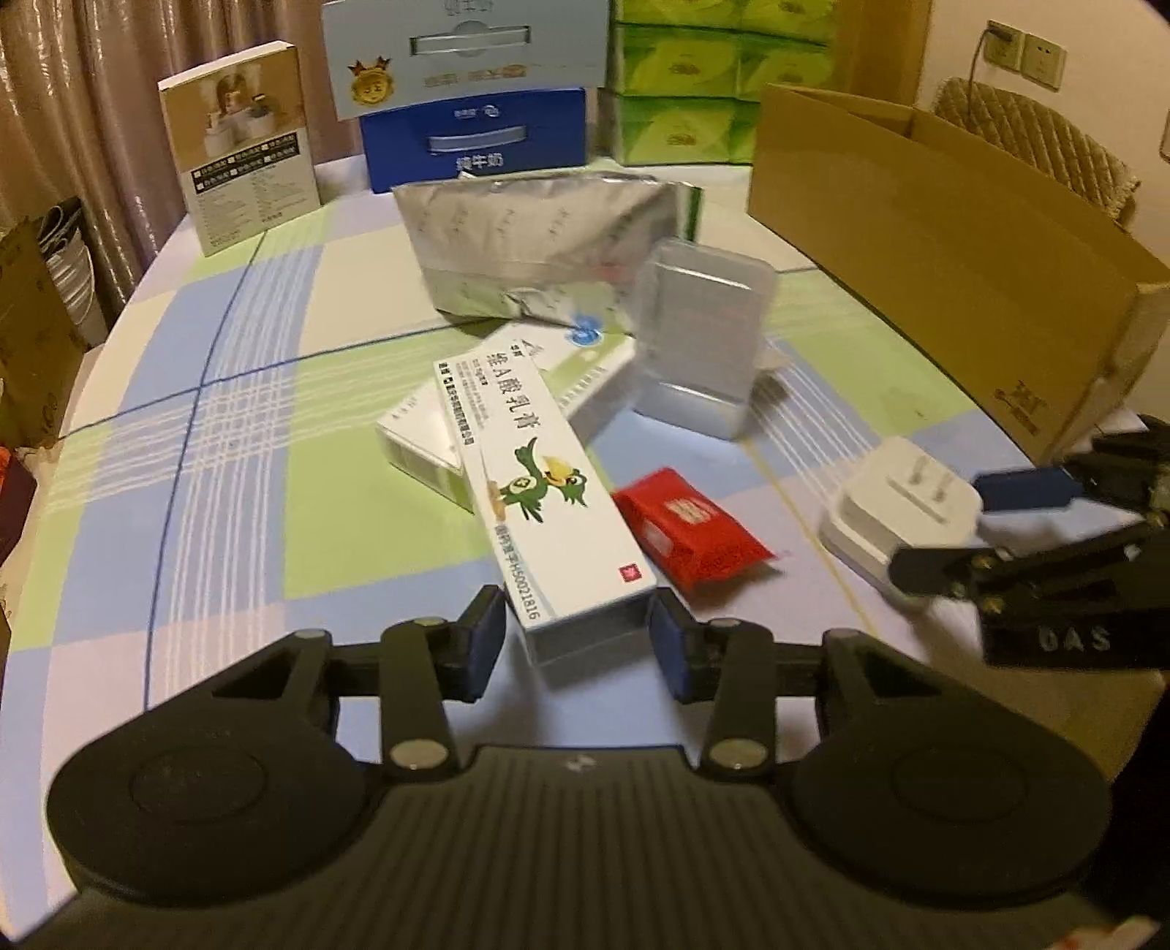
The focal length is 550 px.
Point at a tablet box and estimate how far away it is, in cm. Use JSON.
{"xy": [505, 398], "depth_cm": 19.1}
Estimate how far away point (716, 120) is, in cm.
49.9
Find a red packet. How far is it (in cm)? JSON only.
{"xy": [692, 529], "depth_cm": 19.2}
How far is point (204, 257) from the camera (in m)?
0.413
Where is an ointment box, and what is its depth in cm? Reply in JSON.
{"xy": [537, 485], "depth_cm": 16.5}
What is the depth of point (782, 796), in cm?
5.4
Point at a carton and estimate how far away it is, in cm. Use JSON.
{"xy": [950, 248], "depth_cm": 25.8}
